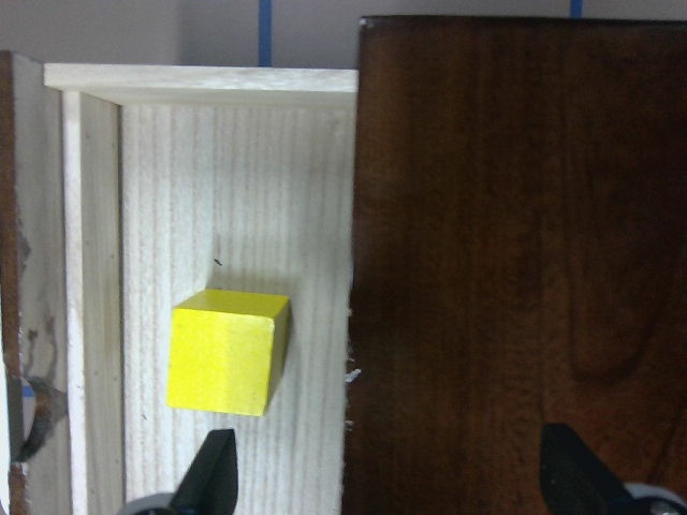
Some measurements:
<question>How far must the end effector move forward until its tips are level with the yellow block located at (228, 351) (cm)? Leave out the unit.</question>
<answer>8.0</answer>
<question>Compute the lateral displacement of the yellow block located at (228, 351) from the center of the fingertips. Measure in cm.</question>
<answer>7.0 left</answer>
